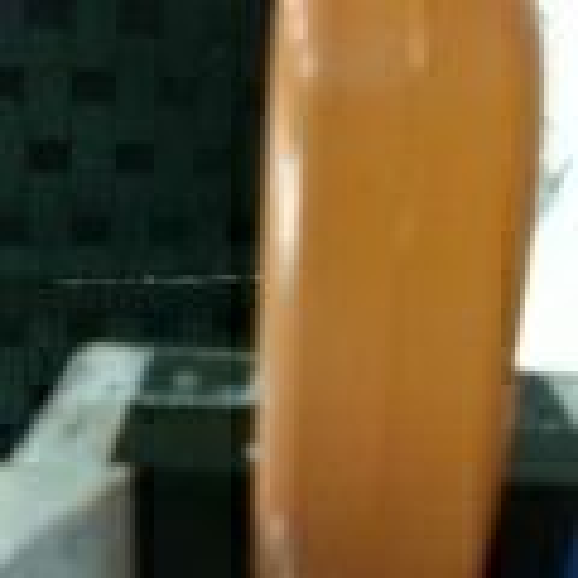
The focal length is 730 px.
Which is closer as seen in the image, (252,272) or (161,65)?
(161,65)

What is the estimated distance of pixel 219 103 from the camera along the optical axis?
2.218 feet

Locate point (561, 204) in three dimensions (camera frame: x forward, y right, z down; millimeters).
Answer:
(196, 66, -29)

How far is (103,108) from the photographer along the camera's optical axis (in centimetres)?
64.5

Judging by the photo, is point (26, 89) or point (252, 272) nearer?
point (26, 89)

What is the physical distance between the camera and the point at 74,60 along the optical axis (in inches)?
24.31

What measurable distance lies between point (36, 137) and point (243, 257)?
0.231m

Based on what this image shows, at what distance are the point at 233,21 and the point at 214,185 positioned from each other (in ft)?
0.497

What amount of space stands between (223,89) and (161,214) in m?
0.135

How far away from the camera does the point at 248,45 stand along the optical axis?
25.87 inches

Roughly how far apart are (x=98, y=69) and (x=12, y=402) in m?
0.345

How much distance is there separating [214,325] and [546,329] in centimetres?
60.9

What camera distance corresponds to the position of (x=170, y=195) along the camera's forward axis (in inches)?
27.84

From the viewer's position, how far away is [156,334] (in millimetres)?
770

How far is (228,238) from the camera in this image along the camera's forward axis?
0.752 metres

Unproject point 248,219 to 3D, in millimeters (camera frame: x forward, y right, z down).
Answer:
(748, -66, -95)

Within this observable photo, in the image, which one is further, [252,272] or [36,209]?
[252,272]

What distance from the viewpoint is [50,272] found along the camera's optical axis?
2.322 feet

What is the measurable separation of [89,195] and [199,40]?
0.567 feet

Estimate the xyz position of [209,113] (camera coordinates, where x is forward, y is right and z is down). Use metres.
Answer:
(0.678, -0.096, -0.184)

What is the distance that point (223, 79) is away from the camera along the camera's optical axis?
666mm
